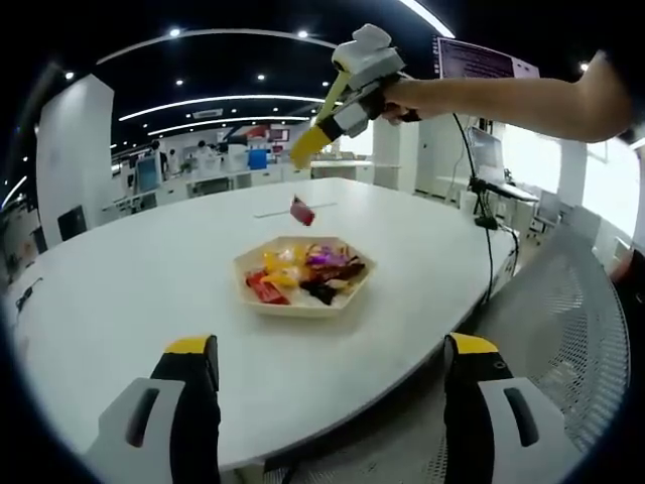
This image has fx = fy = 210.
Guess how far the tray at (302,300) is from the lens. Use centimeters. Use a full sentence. Relative to the camera, the tray at (302,300) sits at a depth of 26.8 cm.
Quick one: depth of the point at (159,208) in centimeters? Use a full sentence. As far as I can tell, the point at (159,208) is 80.8 cm from the camera.
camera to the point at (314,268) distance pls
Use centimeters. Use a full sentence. The distance from the camera to the point at (314,268) is 30.8 cm.
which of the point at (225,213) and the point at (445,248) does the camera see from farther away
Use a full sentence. Of the point at (225,213) and the point at (445,248), the camera is farther from the point at (225,213).
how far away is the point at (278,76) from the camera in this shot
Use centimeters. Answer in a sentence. The camera's distance to the point at (278,76) comes out to 324.4 cm.
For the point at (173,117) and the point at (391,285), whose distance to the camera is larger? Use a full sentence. Comparing how far the point at (173,117) and the point at (391,285) are from the camera, the farther is the point at (173,117).
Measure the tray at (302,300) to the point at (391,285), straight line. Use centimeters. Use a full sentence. The real-world distance between the tray at (302,300) and the point at (391,285) is approximately 13.6 cm.
